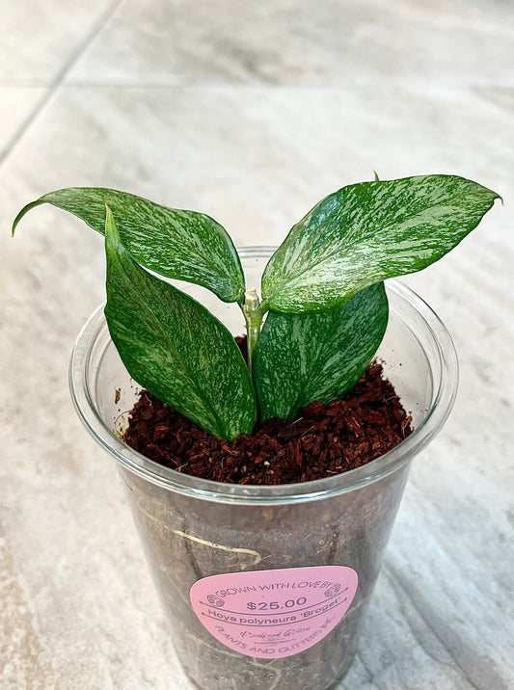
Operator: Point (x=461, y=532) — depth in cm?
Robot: About 41.6 cm.
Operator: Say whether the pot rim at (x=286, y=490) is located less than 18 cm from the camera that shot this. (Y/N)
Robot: N.
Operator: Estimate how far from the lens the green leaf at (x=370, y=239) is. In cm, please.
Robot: About 28.7 cm.
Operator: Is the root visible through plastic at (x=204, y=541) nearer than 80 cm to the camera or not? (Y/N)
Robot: Y.
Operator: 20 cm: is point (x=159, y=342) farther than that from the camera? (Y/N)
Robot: Y.
